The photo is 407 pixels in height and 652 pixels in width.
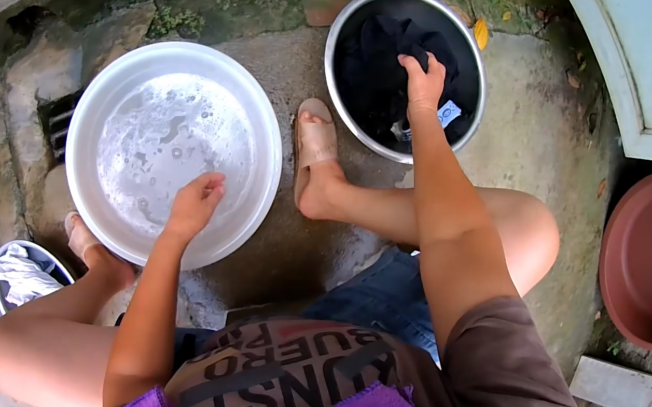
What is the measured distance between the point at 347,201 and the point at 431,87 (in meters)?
0.258

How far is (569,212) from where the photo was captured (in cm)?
91.7

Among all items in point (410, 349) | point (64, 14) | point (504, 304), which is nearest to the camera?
point (504, 304)

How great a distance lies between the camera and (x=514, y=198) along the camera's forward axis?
36.7 cm

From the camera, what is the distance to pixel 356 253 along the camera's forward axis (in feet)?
2.528

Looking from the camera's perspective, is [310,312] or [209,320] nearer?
[310,312]

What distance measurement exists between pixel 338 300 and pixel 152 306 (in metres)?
0.267

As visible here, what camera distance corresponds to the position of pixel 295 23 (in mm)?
632

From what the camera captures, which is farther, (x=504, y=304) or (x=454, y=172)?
(x=454, y=172)

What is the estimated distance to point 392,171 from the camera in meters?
0.755

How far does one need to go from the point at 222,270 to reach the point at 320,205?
0.285m

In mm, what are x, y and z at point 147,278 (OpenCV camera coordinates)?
(-231, 100, 363)

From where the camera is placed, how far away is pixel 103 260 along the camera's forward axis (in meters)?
0.598

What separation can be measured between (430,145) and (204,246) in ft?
1.444

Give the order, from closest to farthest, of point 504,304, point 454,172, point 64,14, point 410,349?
point 504,304, point 410,349, point 454,172, point 64,14

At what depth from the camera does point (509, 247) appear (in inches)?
13.22

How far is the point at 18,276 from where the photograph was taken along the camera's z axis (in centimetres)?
51.5

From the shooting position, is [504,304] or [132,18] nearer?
[504,304]

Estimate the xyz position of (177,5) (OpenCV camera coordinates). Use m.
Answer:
(-0.329, -0.460, 0.576)

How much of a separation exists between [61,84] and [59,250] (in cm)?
45.7

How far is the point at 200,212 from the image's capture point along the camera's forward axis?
1.462 ft

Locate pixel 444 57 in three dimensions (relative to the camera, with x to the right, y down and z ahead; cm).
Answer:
(26.0, -30.9, 60.4)

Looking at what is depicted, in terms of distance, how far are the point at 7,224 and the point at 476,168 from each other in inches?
54.46
